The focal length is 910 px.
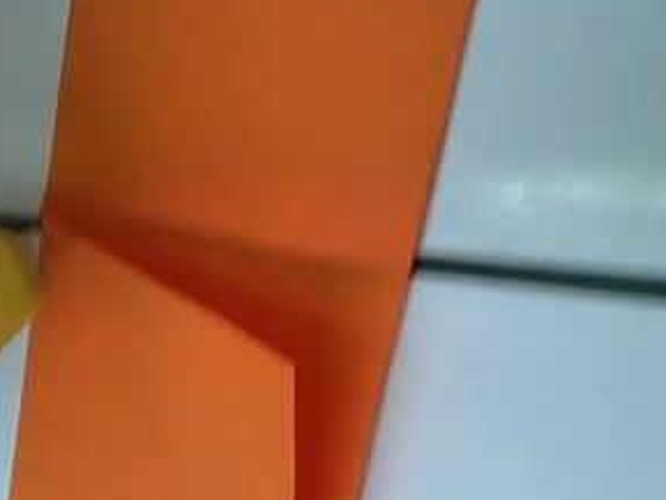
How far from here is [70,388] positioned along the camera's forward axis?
0.673ft

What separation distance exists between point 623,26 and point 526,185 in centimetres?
2.6

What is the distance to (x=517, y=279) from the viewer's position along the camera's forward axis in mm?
144

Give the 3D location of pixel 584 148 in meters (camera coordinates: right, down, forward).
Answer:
(0.036, -0.015, 0.137)

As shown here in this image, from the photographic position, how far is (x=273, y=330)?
0.17m

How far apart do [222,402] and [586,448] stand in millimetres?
71

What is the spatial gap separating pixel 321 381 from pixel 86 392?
2.57 inches

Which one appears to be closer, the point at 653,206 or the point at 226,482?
the point at 653,206

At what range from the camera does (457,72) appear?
146 mm

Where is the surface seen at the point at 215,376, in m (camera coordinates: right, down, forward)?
(-0.023, 0.025, 0.179)

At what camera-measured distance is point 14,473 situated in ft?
0.72

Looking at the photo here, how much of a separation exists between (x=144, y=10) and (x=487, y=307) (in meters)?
0.09

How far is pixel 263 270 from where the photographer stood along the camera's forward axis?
0.17 m

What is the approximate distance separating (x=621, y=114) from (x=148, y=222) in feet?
0.32

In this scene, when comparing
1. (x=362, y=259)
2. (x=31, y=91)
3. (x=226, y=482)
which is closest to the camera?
(x=362, y=259)

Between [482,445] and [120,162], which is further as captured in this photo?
[120,162]

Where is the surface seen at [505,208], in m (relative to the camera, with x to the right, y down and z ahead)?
(0.026, -0.006, 0.144)

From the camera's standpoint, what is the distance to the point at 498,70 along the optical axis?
0.14 m

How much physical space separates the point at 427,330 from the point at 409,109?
3.7 centimetres

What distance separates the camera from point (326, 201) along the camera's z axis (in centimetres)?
16.2

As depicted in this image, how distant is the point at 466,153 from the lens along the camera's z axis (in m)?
0.15

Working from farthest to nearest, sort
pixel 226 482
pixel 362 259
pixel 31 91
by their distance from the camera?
pixel 31 91 > pixel 226 482 > pixel 362 259

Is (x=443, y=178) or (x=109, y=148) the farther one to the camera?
(x=109, y=148)
